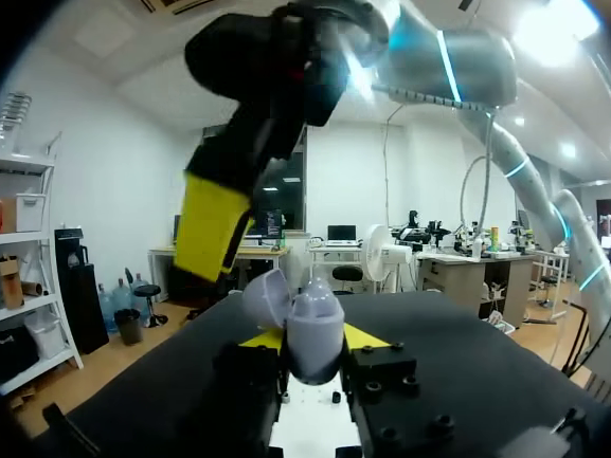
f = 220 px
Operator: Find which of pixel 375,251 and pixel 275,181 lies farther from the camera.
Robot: pixel 275,181
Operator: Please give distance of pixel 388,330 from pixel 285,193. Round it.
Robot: 9 feet
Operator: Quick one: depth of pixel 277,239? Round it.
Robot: 8 feet
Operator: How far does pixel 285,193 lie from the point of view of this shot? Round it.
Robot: 10 feet
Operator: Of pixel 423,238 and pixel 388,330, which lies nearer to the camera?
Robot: pixel 388,330
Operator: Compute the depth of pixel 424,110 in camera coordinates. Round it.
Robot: 8 feet
